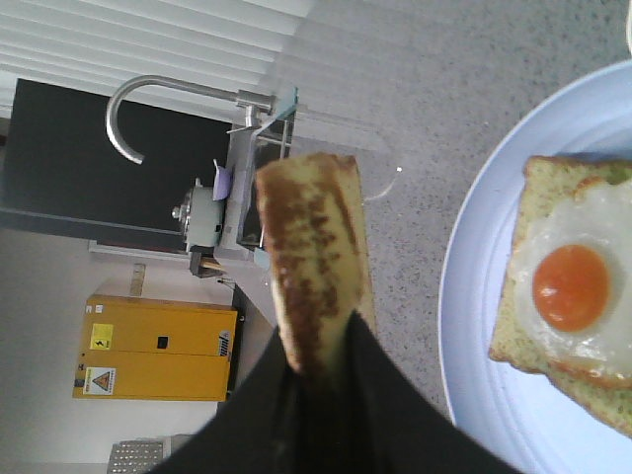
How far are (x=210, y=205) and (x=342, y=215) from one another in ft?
5.394

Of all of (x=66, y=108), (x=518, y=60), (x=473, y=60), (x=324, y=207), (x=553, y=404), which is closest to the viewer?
(x=324, y=207)

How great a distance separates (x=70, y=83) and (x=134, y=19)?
0.666m

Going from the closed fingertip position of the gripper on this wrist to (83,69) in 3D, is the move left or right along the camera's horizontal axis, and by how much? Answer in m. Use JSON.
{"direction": "left", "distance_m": 0.688}

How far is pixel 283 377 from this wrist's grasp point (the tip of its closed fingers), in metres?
0.031

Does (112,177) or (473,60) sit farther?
(112,177)

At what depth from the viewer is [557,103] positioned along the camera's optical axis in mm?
240

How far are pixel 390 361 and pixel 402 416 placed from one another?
18 millimetres

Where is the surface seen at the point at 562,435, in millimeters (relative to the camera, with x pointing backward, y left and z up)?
(-241, -122, -103)

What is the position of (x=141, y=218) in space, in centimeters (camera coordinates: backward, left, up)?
(-182.5, 64.1, 2.6)

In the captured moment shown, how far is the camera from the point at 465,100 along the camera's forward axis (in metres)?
0.370

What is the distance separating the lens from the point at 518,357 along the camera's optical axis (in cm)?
24.5

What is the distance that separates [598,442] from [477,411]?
0.070m

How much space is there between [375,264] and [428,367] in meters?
0.132

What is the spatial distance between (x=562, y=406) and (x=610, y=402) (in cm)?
5.6

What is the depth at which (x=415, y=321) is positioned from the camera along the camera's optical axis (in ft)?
1.282

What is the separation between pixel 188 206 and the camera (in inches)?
67.82

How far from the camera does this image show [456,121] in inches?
14.83

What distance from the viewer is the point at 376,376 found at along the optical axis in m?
0.086

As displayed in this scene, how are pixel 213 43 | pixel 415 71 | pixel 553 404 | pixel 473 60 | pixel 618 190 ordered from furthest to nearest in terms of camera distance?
pixel 213 43
pixel 415 71
pixel 473 60
pixel 553 404
pixel 618 190

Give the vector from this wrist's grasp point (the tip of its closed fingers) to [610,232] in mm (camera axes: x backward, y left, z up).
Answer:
(-80, -116, 29)

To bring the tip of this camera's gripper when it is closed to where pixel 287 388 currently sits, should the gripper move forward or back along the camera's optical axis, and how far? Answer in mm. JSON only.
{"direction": "back", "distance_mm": 33}

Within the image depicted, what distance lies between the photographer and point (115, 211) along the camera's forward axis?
1.802 meters

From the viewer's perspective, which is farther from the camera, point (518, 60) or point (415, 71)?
point (415, 71)

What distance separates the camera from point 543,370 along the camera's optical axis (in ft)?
0.752

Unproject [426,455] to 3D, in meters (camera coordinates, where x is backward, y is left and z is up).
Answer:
(-0.064, -0.015, -0.030)

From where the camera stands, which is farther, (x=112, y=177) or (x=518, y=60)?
(x=112, y=177)
